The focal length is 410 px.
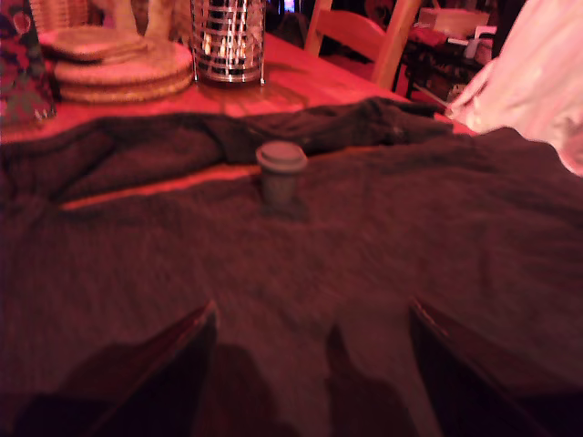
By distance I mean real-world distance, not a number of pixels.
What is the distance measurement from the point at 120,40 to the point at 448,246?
42.3 cm

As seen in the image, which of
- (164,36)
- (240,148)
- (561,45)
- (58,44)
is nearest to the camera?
(240,148)

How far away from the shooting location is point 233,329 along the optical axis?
206 mm

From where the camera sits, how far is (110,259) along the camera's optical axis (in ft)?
0.786

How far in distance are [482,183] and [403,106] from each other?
0.433 ft

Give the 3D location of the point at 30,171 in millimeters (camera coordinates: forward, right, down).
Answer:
(274, -175, -34)

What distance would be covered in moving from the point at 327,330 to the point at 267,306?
0.034m

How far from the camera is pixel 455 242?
0.273 metres

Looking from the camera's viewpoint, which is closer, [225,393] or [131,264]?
[225,393]

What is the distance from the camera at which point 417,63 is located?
218.9 cm

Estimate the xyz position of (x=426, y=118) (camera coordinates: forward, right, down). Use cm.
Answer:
(41.7, 13.4, -10.5)

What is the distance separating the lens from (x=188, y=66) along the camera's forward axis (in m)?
0.493

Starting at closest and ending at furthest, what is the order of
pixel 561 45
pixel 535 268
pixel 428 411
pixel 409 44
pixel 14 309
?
pixel 428 411, pixel 14 309, pixel 535 268, pixel 561 45, pixel 409 44

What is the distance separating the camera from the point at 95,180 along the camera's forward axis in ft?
0.991

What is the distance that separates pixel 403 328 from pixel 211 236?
129mm

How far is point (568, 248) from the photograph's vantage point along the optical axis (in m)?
0.276

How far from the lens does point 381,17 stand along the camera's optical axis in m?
3.171

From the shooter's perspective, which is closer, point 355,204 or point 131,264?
point 131,264

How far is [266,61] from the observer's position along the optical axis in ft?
2.049

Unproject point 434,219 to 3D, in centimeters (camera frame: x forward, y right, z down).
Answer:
(29.5, 10.0, -0.2)

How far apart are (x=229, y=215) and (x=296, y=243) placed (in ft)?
0.176

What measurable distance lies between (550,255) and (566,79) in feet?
1.182

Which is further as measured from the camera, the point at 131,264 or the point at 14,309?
the point at 131,264
